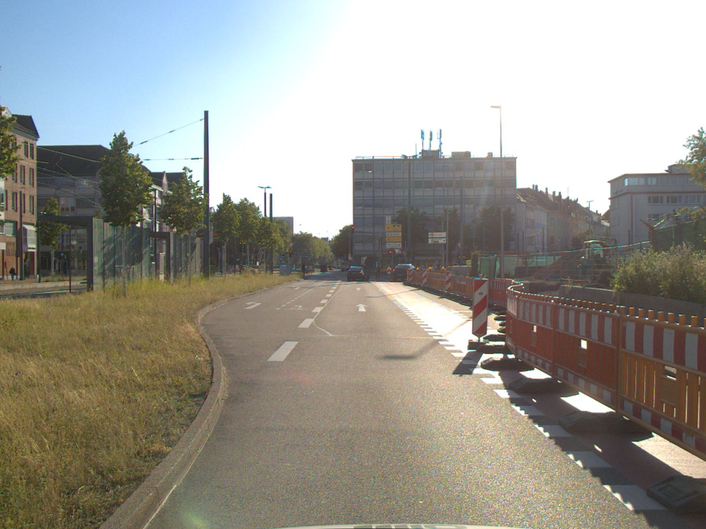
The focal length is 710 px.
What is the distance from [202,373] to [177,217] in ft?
86.4

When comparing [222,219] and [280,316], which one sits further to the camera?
[222,219]

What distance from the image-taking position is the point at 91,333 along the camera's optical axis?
1341 centimetres

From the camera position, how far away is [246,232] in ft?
178

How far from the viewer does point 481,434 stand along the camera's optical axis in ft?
21.5

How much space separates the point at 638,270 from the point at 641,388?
15.4 metres

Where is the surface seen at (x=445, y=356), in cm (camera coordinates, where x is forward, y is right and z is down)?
(1244, 162, 153)

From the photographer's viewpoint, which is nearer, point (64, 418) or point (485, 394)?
point (64, 418)

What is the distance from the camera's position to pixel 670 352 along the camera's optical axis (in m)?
5.72

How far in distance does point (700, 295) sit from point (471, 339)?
493cm

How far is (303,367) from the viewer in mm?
10838

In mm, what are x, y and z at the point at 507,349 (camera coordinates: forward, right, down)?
(13146, 2856, 1511)

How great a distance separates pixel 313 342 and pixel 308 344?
1.18 ft

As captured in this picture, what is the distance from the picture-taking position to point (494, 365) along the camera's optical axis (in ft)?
35.8

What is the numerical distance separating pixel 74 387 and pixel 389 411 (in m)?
3.64

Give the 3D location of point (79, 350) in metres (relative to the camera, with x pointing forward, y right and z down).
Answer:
(11.57, -4.38, 1.31)

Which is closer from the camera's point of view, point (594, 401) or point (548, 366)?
point (594, 401)

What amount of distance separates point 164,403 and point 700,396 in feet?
16.1

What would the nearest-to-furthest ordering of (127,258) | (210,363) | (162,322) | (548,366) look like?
(548,366) < (210,363) < (162,322) < (127,258)

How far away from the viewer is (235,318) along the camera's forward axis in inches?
790

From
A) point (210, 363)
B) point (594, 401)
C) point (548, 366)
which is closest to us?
point (594, 401)

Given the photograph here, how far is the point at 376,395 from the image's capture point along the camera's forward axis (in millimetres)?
8526

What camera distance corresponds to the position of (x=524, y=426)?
22.4 ft
